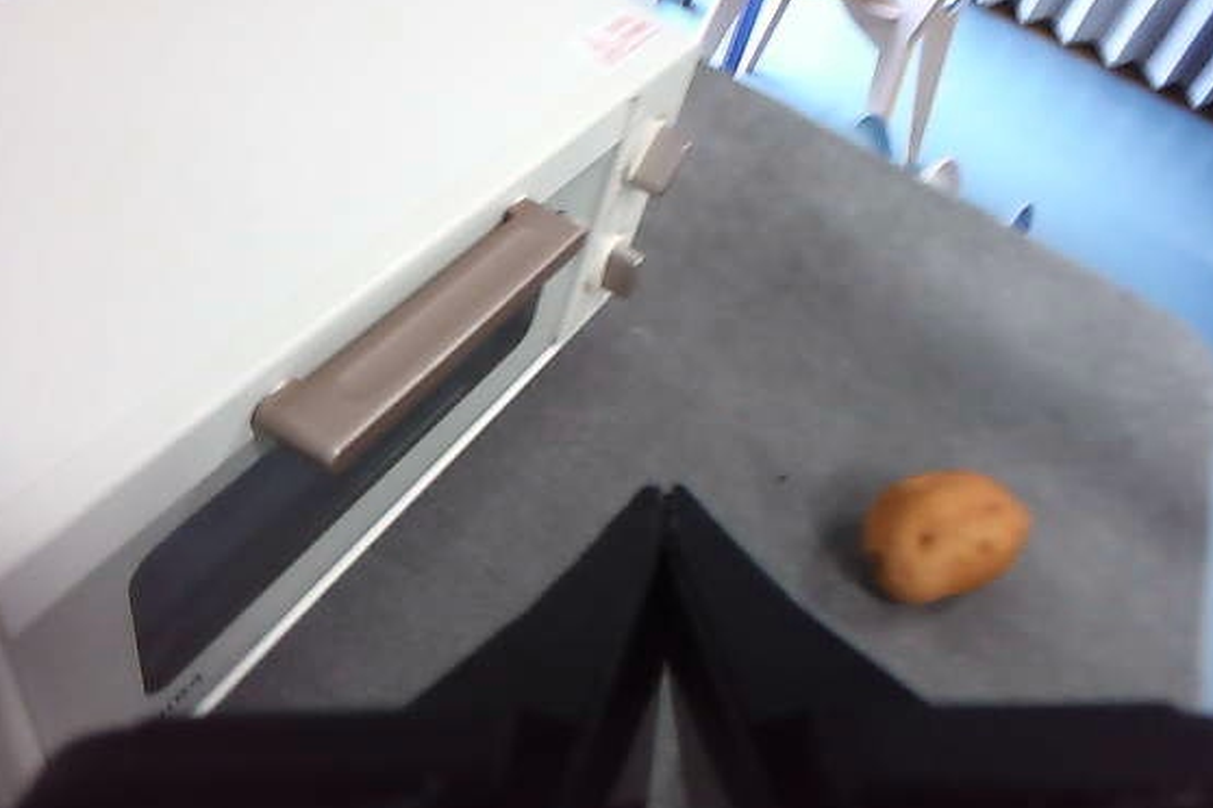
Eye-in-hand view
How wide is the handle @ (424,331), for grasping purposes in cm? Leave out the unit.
2.7
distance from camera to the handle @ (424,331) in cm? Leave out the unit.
30.3
